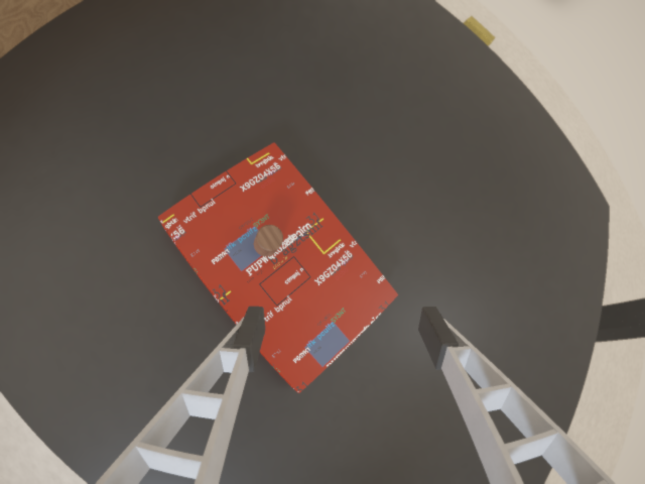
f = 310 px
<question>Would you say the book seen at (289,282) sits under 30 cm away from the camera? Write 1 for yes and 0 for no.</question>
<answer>1</answer>
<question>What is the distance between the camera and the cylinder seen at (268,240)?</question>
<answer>Somewhere near 22.7 cm.</answer>
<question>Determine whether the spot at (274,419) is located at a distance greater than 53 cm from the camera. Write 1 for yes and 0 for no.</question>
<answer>0</answer>
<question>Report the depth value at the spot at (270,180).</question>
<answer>It's roughly 26.4 cm from the lens.</answer>
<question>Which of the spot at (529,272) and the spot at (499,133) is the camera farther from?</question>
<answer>The spot at (499,133), I'd say.</answer>
